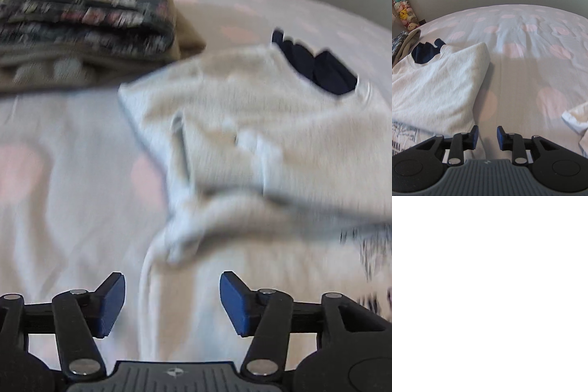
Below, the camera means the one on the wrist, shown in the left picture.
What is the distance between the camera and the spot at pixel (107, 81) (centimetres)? It's about 30.5 centimetres away.
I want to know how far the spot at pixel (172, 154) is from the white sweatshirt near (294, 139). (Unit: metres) About 0.113 metres apart.
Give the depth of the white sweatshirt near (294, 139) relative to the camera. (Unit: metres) That's 0.261 metres.
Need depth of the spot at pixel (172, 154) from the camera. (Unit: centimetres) About 22.9 centimetres.
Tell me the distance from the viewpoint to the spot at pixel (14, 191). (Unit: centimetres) About 20.7 centimetres.
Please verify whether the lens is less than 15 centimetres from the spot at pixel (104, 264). No.
